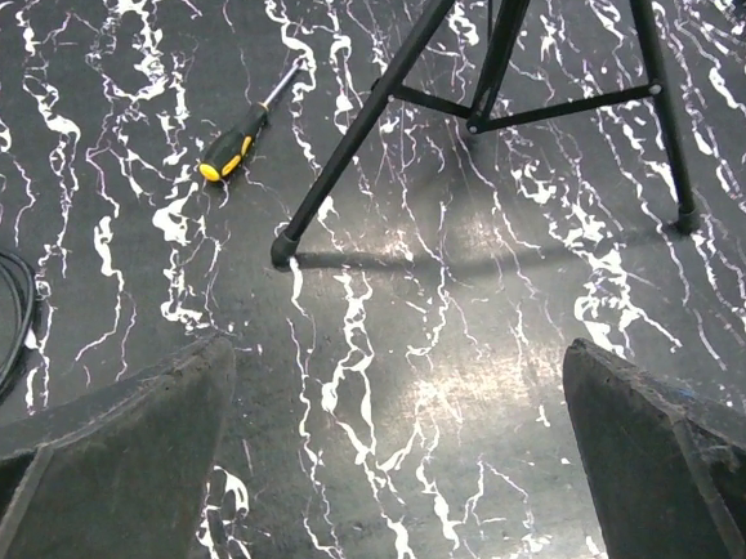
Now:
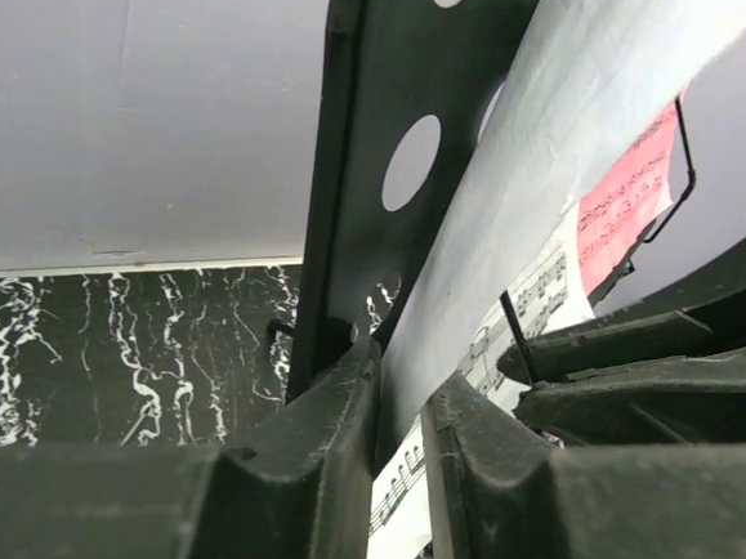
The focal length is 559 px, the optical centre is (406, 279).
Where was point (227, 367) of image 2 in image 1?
[390, 21]
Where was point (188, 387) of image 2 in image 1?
[345, 41]
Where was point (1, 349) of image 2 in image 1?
[140, 6]
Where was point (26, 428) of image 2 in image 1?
[172, 79]
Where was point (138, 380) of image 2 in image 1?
[287, 34]
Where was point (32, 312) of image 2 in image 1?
out of view
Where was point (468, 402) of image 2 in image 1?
on the gripper
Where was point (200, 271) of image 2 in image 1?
out of view
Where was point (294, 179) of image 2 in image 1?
out of view
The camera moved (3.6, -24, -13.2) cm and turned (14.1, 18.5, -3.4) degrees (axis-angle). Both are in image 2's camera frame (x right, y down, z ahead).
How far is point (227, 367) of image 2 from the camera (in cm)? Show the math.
Match in image 1: (390, 21)
Lens distortion: small
Corrected for the turn = (390, 21) rotated by (-14.1, -18.5, 3.4) degrees = (221, 159)
Parallax in y = 159 − 367 = -208 px
Pixels from centre = 159 − 279 = -120 px
Depth = (focal length × move down − pixels from centre × move ahead) ÷ parallax = (559 × (-24) − (-120) × (-13.2)) ÷ (-208) = (-13416 − 1584) ÷ (-208) = -15000 ÷ (-208) = 72.1 cm
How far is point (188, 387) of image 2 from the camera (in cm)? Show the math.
Match in image 1: (345, 41)
Lens distortion: small
Corrected for the turn = (345, 41) rotated by (-14.1, -18.5, 3.4) degrees = (171, 170)
Parallax in y = 170 − 387 = -217 px
Pixels from centre = 170 − 279 = -109 px
Depth = (focal length × move down − pixels from centre × move ahead) ÷ parallax = (559 × (-24) − (-109) × (-13.2)) ÷ (-217) = (-13416 − 1438.8) ÷ (-217) = -14854.8 ÷ (-217) = 68.5 cm
